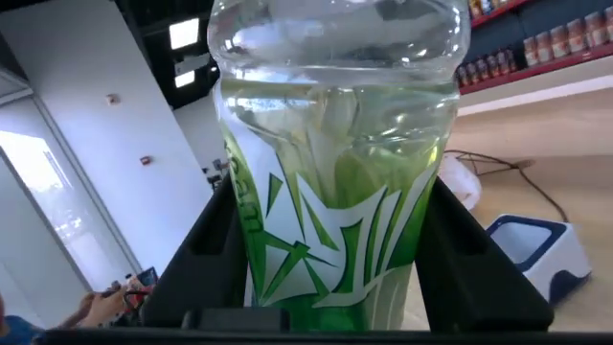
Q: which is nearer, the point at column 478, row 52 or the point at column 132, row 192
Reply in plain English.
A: The point at column 478, row 52 is nearer the lens.
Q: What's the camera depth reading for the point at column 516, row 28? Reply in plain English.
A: Roughly 1.94 m from the viewpoint.
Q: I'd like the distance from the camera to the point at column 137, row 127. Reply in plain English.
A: That's 3.03 m.
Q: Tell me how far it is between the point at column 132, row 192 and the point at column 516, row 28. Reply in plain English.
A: 3.38 m
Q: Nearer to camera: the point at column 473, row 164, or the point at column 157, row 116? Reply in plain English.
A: The point at column 473, row 164 is the nearer one.
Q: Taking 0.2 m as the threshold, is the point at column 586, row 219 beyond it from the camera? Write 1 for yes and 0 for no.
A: 1
